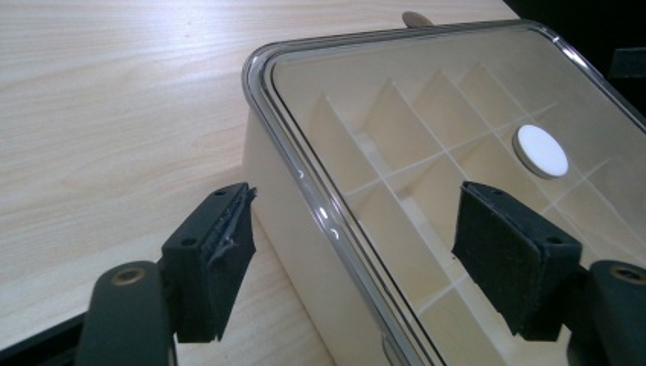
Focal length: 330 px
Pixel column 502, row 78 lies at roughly 30 centimetres from the camera.
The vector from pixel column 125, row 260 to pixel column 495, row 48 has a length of 32 centimetres.
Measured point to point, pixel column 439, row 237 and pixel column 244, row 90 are 17 centimetres apart.
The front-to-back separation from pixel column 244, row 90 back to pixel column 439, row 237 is 9 centimetres.
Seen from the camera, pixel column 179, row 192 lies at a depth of 19 centimetres.
